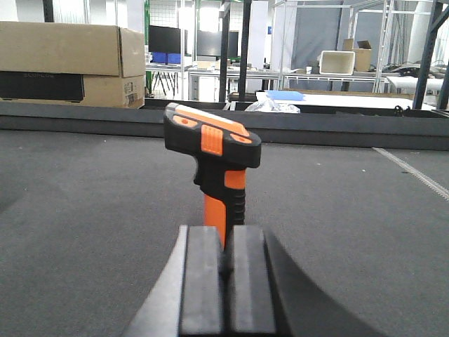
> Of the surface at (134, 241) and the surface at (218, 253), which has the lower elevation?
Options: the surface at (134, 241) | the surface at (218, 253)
the surface at (134, 241)
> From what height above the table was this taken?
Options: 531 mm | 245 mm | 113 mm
245 mm
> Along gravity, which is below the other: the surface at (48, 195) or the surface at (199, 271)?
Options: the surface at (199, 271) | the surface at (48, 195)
the surface at (48, 195)
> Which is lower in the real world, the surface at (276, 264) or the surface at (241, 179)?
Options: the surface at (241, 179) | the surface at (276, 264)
the surface at (241, 179)
